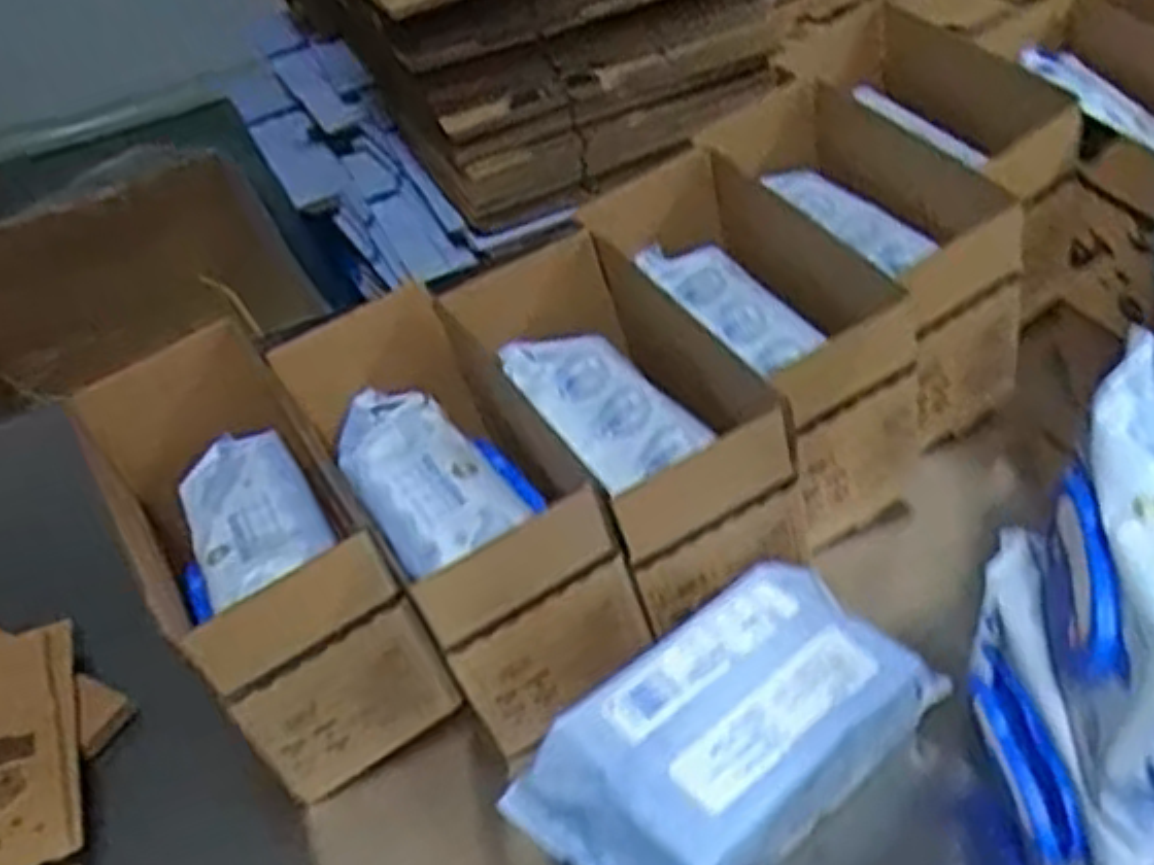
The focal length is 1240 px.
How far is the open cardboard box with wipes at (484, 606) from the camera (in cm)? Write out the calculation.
Edges: (355, 309), (588, 689)
Real span ≈ 23.9 cm
Span in the image = √((588 − 355)² + (689 − 309)²) = 446 px
Distance = focal length × real span ÷ span in the image = 1240 × 23.9 ÷ 446 = 66.4 cm
